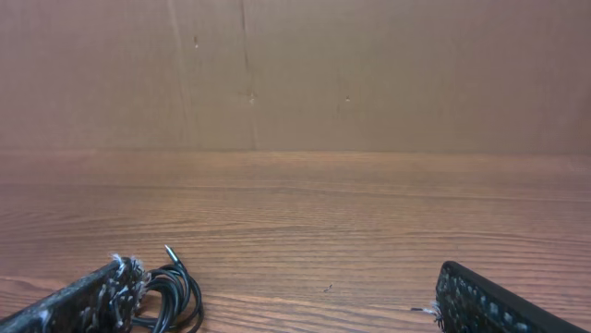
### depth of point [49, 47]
I'd estimate 0.616 m.

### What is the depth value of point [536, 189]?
The camera is 0.460 m from point [536, 189].

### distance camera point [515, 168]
The camera is 0.521 m from point [515, 168].

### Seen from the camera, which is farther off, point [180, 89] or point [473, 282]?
That would be point [180, 89].

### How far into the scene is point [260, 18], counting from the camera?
Around 0.542 m.

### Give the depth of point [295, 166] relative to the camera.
Approximately 0.570 m.

